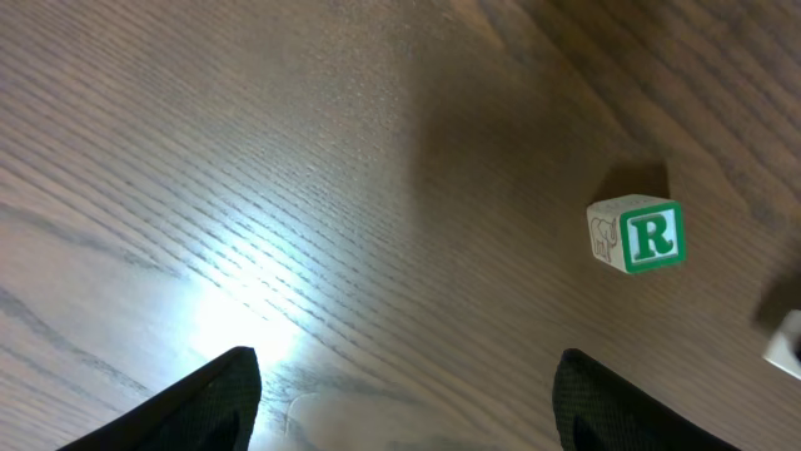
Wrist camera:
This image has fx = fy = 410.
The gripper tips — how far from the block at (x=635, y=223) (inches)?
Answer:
5.6 inches
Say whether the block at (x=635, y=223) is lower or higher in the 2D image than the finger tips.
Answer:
higher
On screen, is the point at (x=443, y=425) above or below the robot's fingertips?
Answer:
below
